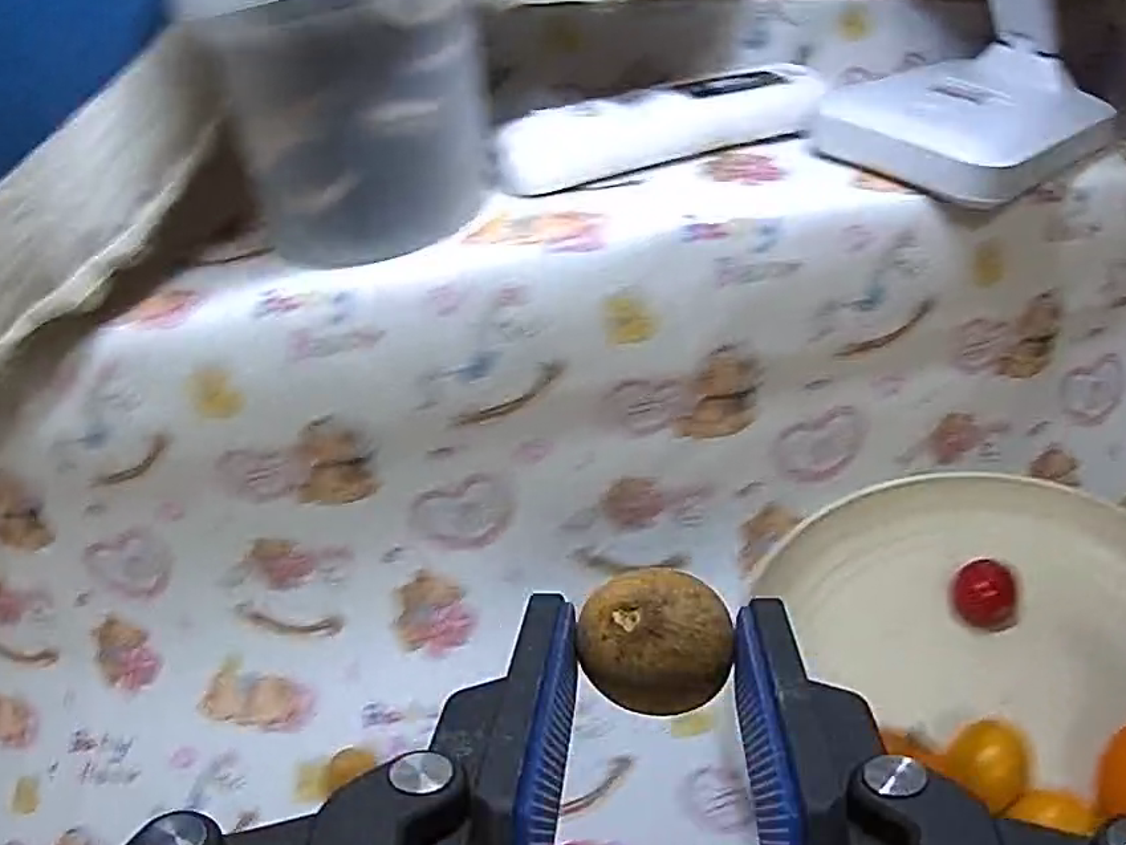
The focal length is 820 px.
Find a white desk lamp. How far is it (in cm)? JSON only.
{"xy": [978, 131], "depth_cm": 24.9}
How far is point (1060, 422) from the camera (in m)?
0.32
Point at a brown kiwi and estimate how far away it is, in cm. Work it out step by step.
Position in the image: (653, 634)
Edges: (655, 569), (655, 714)
Size in the image = 714 − 569 = 145 px
Real size ≈ 2.2 cm
Depth = focal length × real size ÷ size in the image = 820 × 2.2 ÷ 145 = 12.4 cm
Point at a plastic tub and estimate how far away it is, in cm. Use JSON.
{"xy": [336, 29], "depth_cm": 19.2}
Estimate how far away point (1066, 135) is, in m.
0.26
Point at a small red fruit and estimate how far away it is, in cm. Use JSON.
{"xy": [984, 586], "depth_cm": 26.9}
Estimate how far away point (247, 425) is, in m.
0.23
